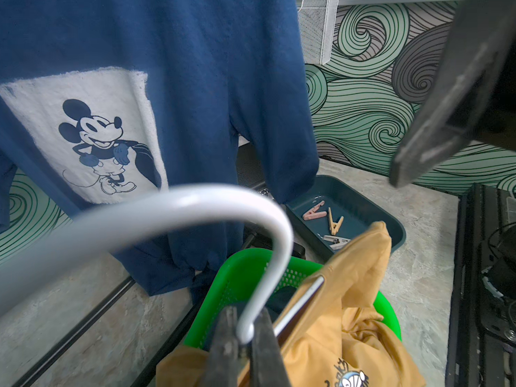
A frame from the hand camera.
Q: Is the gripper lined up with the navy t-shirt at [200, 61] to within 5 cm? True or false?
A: false
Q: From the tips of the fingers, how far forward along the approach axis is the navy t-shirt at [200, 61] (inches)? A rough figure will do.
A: 8 in from the fingertips.
